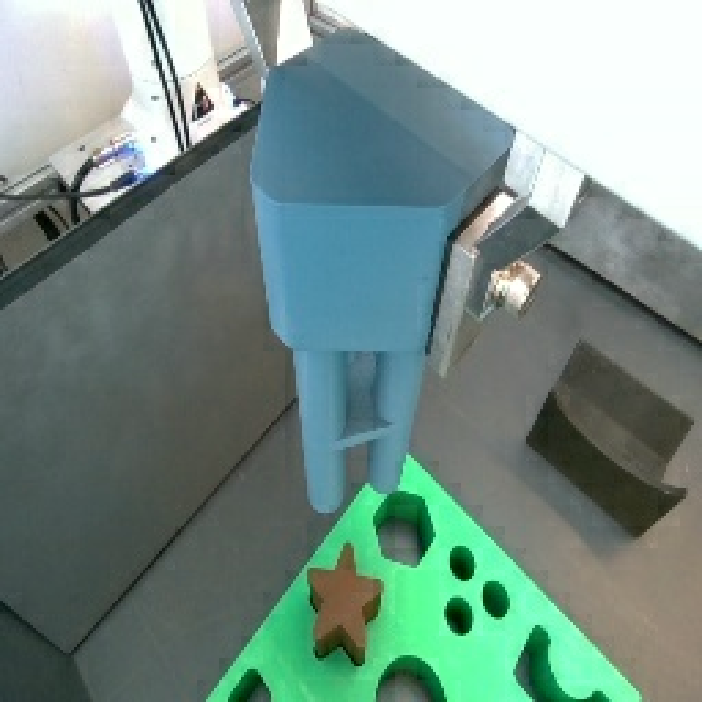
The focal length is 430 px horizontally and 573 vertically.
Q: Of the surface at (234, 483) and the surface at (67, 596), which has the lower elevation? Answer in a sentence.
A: It's the surface at (234, 483).
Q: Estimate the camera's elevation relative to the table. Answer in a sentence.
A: The camera is at 41 cm.
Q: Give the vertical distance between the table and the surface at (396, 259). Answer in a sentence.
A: Its height is 33 cm.
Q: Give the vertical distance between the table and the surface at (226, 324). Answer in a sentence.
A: It's 8 cm up.
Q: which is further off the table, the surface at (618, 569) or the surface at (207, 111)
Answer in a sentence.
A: It's the surface at (207, 111).
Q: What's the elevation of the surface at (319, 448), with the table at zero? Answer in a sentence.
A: Its height is 24 cm.
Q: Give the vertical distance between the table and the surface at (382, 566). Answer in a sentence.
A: It's 5 cm up.
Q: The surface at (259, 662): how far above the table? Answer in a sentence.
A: It's 5 cm up.
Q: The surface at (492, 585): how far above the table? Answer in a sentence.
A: It's 4 cm up.
